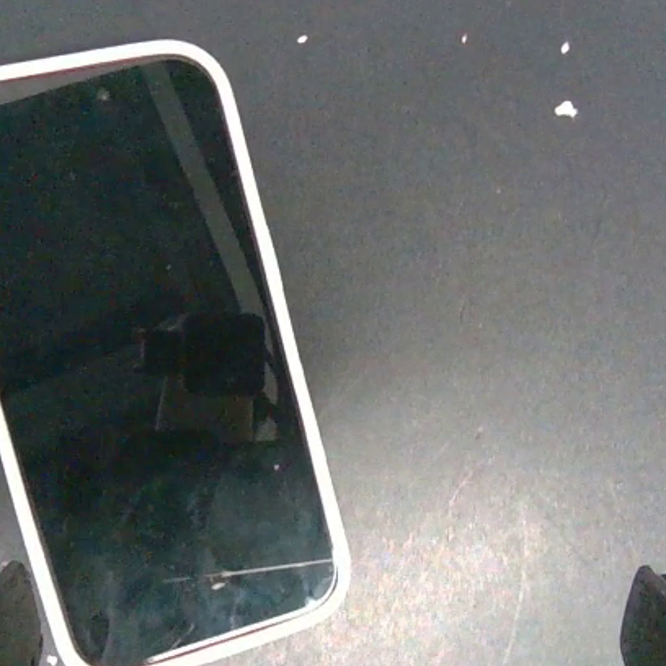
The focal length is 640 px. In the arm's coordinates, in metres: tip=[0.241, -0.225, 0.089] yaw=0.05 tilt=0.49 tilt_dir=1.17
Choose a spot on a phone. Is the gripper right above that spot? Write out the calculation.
Phone: at (87, 182)
Where the gripper would land: (270, 511)
Offset right in the picture: about -0.045 m
Offset up in the picture: about 0.080 m
Picture right, in the arm's axes = (cos(yaw), sin(yaw)) = (cos(0.05), sin(0.05)) = (0.999, 0.050)
Picture up, in the arm's axes = (-sin(yaw), cos(yaw)) = (-0.050, 0.999)
Move = offset right * picture right + offset up * picture up = -0.045 * (0.999, 0.050) + 0.080 * (-0.050, 0.999) = (-0.049, 0.078) m
New position = tip + move = (0.241, -0.225) + (-0.049, 0.078) = (0.192, -0.147) m
Length of the move = sqrt((-0.049)^2 + 0.078^2) = 0.092 m
Lined up (within 0.02 m)? 0.092 >= 0.02, so no
